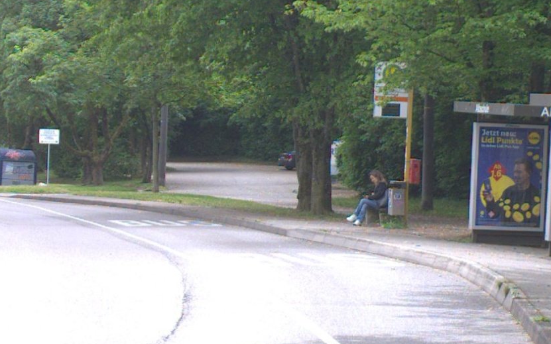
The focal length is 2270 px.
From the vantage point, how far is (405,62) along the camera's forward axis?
156 ft

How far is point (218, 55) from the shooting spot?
2391 inches

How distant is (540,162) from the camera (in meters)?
39.9

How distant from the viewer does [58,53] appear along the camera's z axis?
7233 cm

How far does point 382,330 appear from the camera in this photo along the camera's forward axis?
20351mm

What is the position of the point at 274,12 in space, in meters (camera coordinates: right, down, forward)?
(-0.02, -3.83, 54.85)

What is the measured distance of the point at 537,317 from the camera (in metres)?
21.3

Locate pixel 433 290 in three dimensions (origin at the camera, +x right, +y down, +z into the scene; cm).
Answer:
(183, 137, 2638)

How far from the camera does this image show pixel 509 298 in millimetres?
25003

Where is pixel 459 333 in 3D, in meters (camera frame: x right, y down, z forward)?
(1.63, 1.42, 20.09)

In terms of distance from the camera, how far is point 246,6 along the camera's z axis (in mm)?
54122

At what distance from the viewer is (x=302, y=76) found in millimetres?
56966
